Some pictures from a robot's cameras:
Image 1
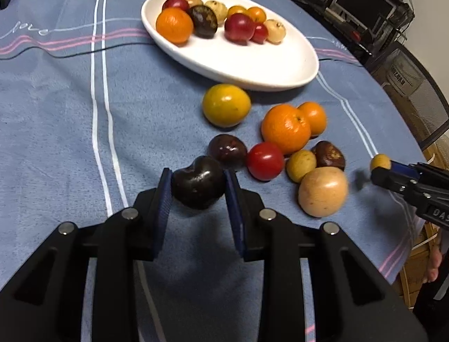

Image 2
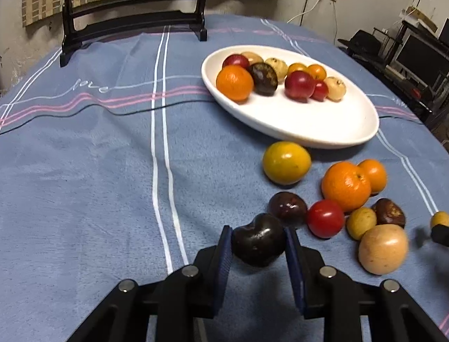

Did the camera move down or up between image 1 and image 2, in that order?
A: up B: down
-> A
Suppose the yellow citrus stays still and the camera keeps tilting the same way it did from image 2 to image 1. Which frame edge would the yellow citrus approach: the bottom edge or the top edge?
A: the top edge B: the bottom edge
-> A
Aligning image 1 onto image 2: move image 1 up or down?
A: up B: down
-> B
